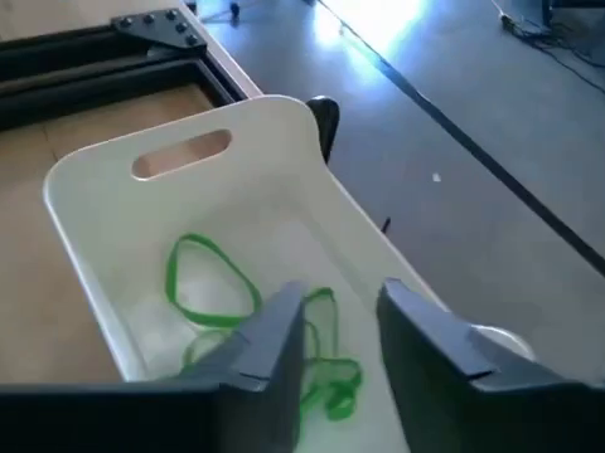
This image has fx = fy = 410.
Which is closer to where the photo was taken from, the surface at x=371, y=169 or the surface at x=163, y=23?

The surface at x=163, y=23.

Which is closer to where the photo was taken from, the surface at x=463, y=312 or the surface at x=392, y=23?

The surface at x=463, y=312.

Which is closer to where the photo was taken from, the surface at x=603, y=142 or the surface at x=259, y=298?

The surface at x=259, y=298.

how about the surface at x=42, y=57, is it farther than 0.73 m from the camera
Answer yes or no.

No.

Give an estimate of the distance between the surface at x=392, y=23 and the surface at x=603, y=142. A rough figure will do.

Approximately 1.2 m.

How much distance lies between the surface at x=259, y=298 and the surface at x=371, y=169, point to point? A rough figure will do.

Approximately 1.4 m.

